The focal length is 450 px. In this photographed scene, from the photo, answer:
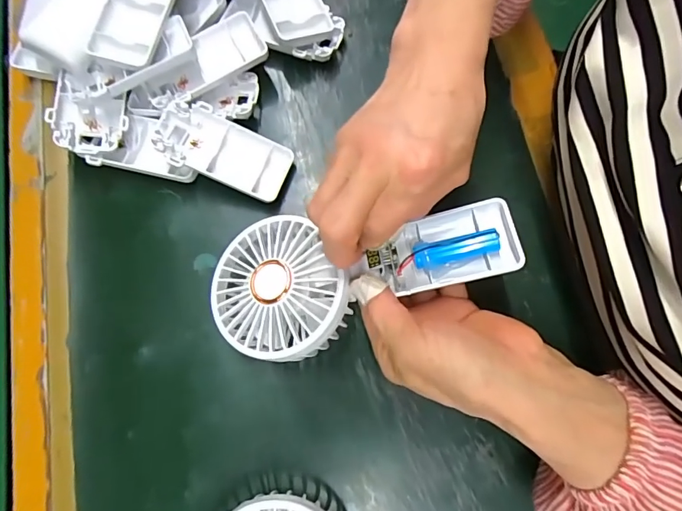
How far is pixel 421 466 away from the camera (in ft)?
0.951

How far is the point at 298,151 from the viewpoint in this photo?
13.55 inches

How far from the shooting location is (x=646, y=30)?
8.05 inches

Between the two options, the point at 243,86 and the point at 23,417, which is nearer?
the point at 23,417

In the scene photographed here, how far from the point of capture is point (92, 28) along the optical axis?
0.318 m

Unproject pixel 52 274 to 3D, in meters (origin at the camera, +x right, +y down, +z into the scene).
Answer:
(-0.207, 0.013, 0.323)

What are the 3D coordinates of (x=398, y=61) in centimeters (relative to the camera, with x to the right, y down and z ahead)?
(3.1, -10.5, 24.3)

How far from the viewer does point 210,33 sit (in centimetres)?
34.7

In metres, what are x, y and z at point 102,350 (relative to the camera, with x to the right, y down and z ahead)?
(-0.163, 0.065, 0.307)

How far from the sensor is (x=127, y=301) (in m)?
0.313

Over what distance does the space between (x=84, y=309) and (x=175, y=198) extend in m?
0.099

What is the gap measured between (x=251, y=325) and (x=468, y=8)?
0.206 m

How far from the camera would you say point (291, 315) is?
259mm

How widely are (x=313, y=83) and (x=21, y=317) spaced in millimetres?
273

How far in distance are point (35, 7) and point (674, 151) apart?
0.408m

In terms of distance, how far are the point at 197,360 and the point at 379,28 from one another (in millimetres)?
297

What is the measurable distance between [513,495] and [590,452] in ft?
0.298

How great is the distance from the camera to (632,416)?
221 mm

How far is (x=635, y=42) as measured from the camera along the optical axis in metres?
0.209

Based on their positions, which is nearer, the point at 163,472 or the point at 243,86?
the point at 163,472

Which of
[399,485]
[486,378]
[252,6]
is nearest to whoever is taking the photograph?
[486,378]

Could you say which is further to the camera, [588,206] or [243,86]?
[243,86]

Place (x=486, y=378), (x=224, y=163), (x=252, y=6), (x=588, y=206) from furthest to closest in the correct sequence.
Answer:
(x=252, y=6) > (x=224, y=163) > (x=588, y=206) > (x=486, y=378)
